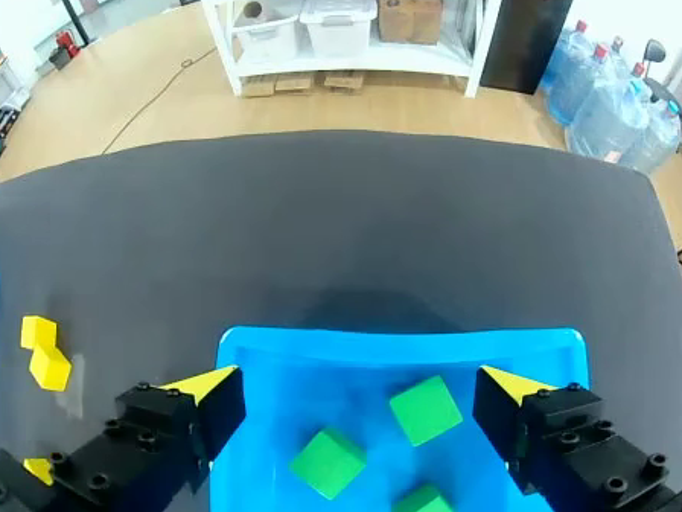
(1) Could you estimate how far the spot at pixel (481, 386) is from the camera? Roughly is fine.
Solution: Around 99mm.
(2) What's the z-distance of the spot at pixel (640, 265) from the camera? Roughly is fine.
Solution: 194mm from the camera.
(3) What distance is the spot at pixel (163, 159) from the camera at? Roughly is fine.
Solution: The spot at pixel (163, 159) sits about 280mm away.
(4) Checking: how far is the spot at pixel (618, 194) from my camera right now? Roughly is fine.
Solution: Approximately 224mm.
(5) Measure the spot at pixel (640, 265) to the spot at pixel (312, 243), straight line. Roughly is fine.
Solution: About 287mm.
